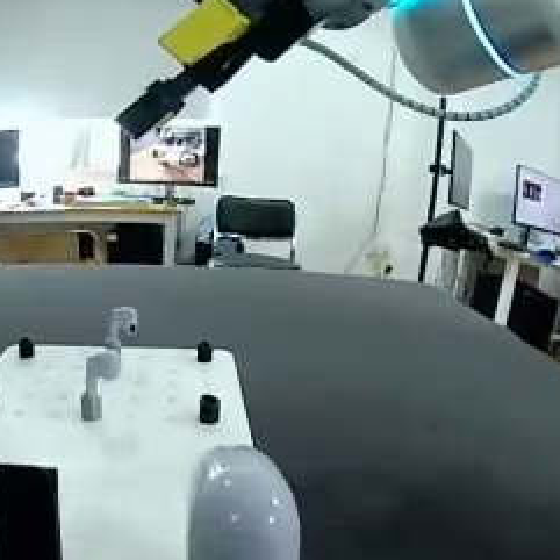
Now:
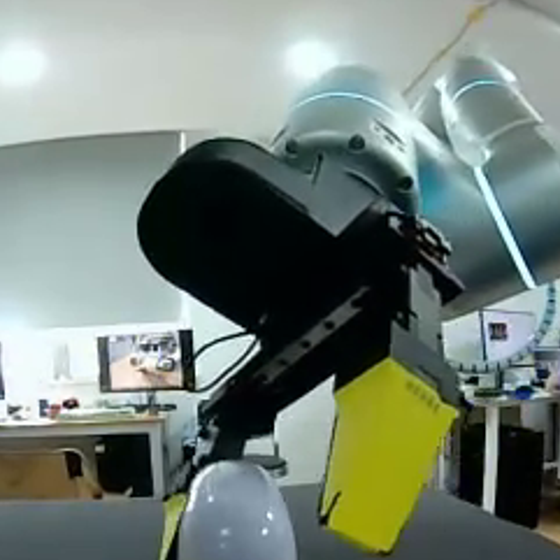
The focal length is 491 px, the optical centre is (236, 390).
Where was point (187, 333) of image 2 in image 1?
[214, 130]
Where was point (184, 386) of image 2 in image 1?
[205, 182]
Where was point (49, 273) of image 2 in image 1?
[76, 63]
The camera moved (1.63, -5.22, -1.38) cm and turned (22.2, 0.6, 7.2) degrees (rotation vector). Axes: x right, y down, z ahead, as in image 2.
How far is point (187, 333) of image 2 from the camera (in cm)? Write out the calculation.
In image 1: (214, 130)
Lens distortion: too large to triangulate
Estimated depth: about 264.4 cm
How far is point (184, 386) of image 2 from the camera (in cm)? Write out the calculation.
In image 1: (205, 182)
Lens distortion: too large to triangulate
Estimated depth: about 265.2 cm
